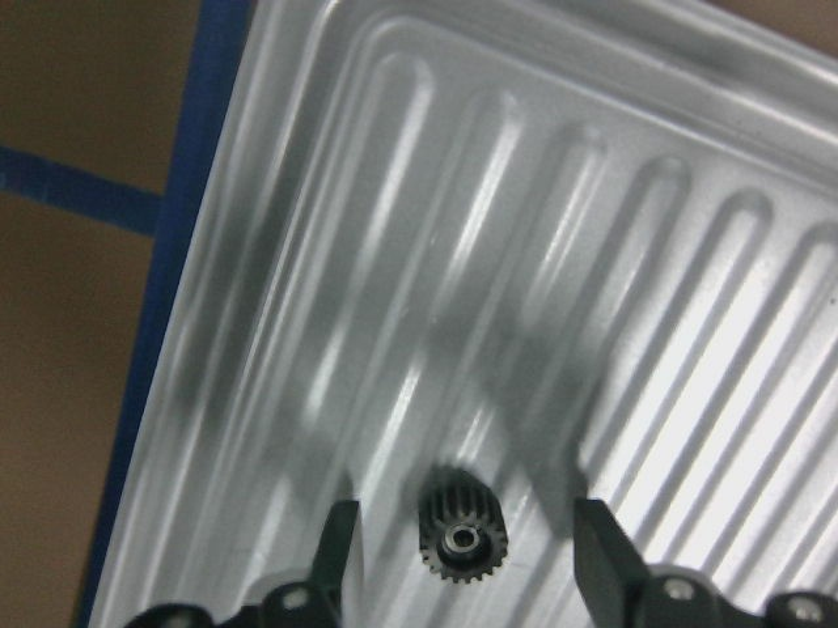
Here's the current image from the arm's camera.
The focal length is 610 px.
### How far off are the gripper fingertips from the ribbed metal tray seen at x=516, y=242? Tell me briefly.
Close to 78 millimeters.

